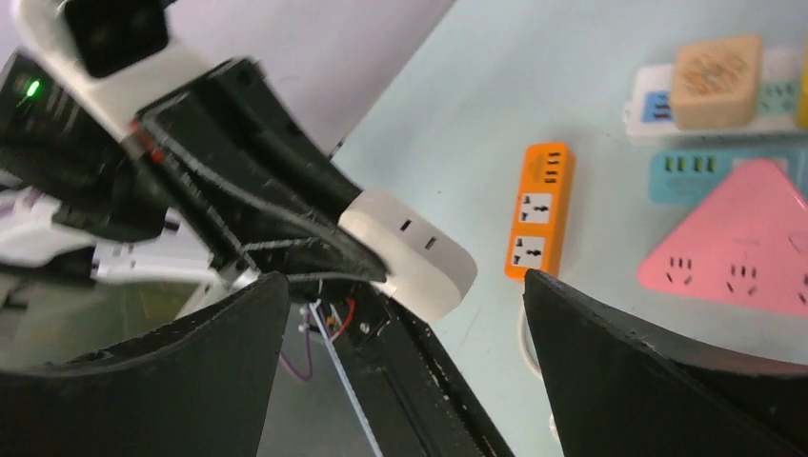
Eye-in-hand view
Prompt: Which way, rightward or leftward in the camera's view, must the pink triangular power strip at <731, 259> be slid to knock into the plug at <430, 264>?
Response: leftward

Prompt: Should I tell a person facing the camera to turn to their left from the plug to find the pink triangular power strip at <731, 259>?
Response: yes

Prompt: If the orange power strip at <548, 167> were knocked straight sideways toward the farther of the photo's left and right edges, which edge would it head for, left or right?
Response: left

Prompt: Sliding the orange power strip at <548, 167> straight sideways out of the frame, which way is the shorter trip, right or left?
Response: right

